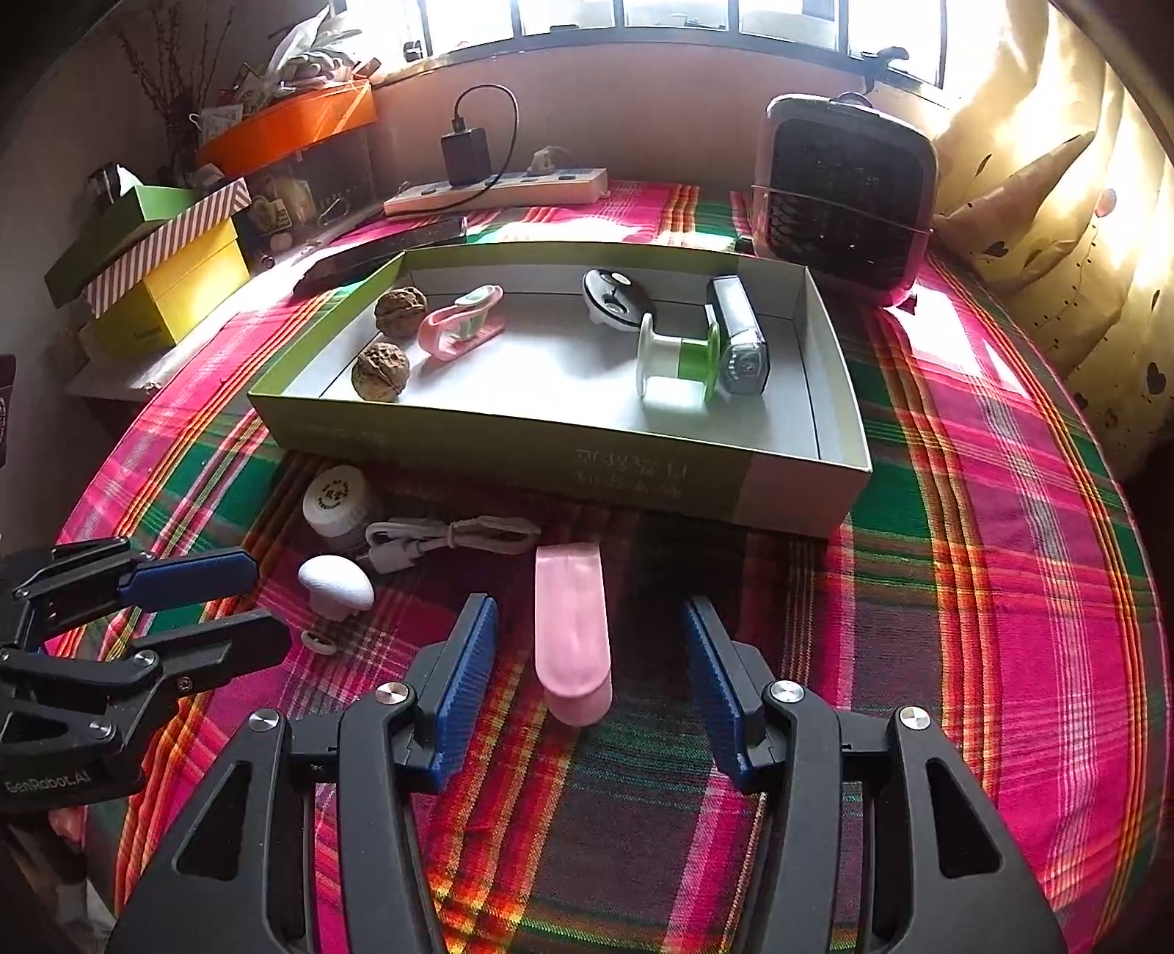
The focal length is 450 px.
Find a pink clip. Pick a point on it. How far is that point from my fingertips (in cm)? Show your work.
Where the fingertips would meet: pixel (587, 616), depth ≈ 12.9 cm
Pink clip: pixel (572, 654), depth ≈ 10.0 cm
Forward = object depth - fingertip depth = 10.0 - 12.9 = -2.9 cm
Right of the fingertips ≈ -0.4 cm
Down from the fingertips ≈ 0.1 cm
Distance = sqrt(forward^2 + right^2 + down^2) = sqrt((-2.9)^2 + (-0.4)^2 + 0.1^2) = 2.9 cm
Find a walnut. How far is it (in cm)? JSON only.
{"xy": [381, 372], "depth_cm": 17.9}
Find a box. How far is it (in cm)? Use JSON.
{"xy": [532, 379], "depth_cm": 19.9}
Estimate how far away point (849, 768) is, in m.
0.060
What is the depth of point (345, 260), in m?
0.327
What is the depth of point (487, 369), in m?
0.206
